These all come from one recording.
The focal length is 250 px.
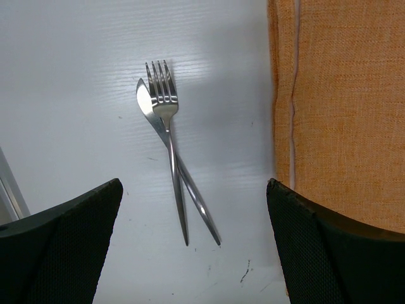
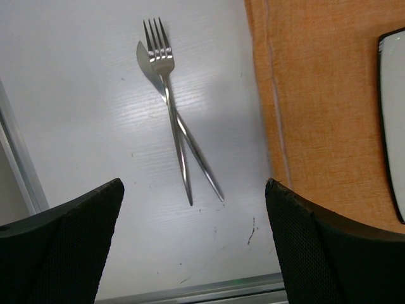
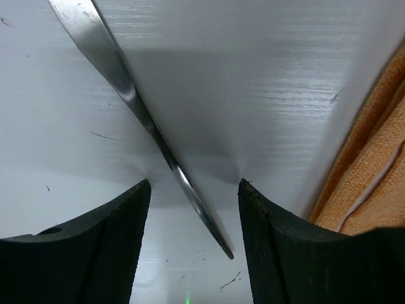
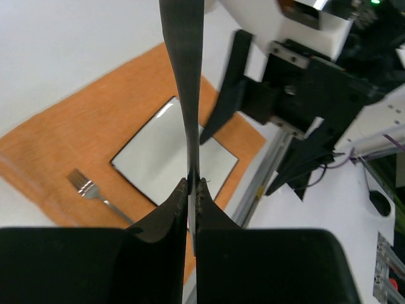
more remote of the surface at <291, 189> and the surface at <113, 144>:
the surface at <291, 189>
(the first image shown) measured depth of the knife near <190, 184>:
28.5 centimetres
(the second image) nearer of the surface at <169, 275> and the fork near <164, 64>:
the fork near <164, 64>
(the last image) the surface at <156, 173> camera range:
48.0 centimetres
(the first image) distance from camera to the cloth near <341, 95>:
23.3 centimetres
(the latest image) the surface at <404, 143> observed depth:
80.6 centimetres
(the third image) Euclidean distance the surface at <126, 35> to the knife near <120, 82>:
1.9 centimetres
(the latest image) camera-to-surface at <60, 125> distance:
41.6 centimetres
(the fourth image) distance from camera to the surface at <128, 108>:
50.0 centimetres
